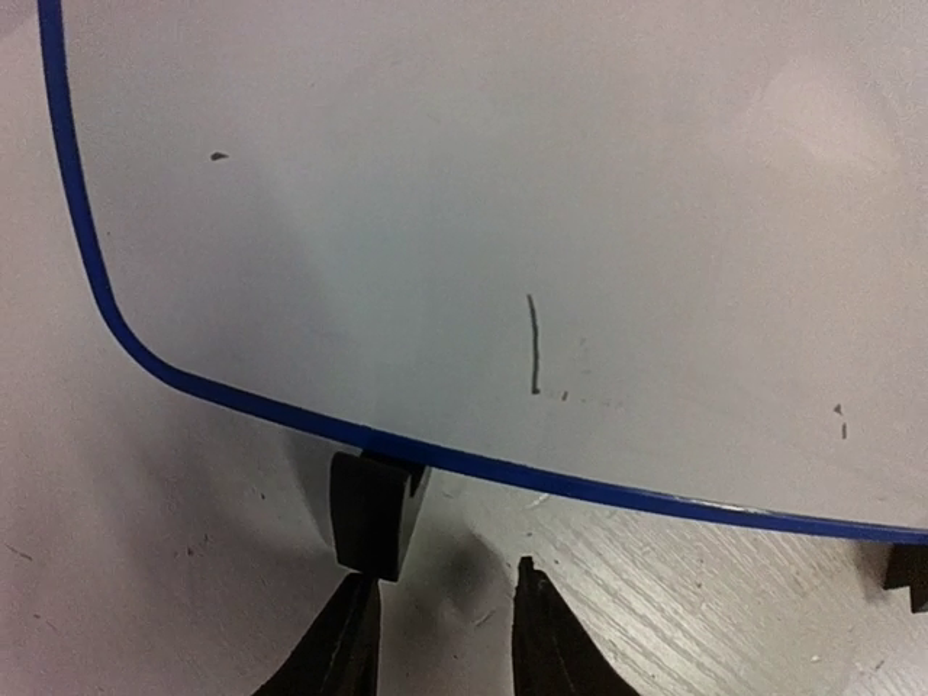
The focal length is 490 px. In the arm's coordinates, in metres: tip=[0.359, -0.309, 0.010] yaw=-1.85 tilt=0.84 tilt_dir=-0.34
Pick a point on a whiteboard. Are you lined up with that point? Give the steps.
Whiteboard: pixel (590, 250)
Where the gripper would land if it went straight down: (450, 584)
Error right in the picture ≈ 0.039 m
Error up in the picture ≈ 0.085 m
Picture right, in the arm's axes = (cos(yaw), sin(yaw)) = (cos(-1.85), sin(-1.85)) = (-0.276, -0.961)
Picture up, in the arm's axes = (-sin(yaw), cos(yaw)) = (0.961, -0.276)
Move = error right * picture right + error up * picture up = 0.039 * (-0.276, -0.961) + 0.085 * (0.961, -0.276) = (0.071, -0.061) m
Goal = tip + move = (0.359, -0.309) + (0.071, -0.061) = (0.430, -0.370) m
Distance to move = sqrt(0.071^2 + (-0.061)^2) = 0.094 m
Lined up (within 0.02 m)? 0.094 >= 0.02, so no
